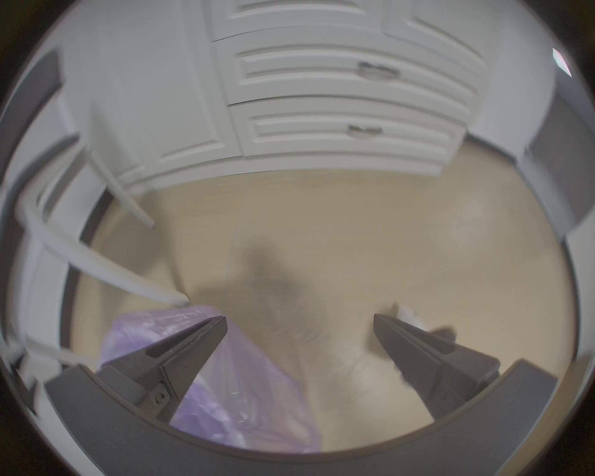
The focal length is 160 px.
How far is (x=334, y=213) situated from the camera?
18.15 inches

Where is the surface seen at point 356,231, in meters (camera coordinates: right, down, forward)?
(0.162, -0.020, 0.427)

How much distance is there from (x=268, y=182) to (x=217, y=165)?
218 millimetres

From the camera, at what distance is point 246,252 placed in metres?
0.417

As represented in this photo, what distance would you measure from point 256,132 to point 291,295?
0.476m

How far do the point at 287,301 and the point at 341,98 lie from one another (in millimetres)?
534

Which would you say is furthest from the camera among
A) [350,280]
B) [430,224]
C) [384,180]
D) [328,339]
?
[384,180]

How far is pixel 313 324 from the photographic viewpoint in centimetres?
32.0

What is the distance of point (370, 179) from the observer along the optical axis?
529 mm

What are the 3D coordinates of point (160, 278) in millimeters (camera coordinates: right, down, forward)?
(-414, 122, 388)

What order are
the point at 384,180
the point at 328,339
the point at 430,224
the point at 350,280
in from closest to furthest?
the point at 328,339 < the point at 350,280 < the point at 430,224 < the point at 384,180

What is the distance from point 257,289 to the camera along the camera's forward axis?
0.366 metres

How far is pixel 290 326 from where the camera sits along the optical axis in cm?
32.2

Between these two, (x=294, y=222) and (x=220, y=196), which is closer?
(x=294, y=222)

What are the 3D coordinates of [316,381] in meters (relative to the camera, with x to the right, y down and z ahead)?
(0.040, 0.293, 0.260)

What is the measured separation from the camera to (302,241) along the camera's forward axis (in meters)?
0.423

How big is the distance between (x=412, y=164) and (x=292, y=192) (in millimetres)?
480

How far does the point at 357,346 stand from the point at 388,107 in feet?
2.012

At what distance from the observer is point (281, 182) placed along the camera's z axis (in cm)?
54.4

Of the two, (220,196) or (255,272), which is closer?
(255,272)

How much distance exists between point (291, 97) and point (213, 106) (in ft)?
0.734

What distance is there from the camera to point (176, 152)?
0.461m
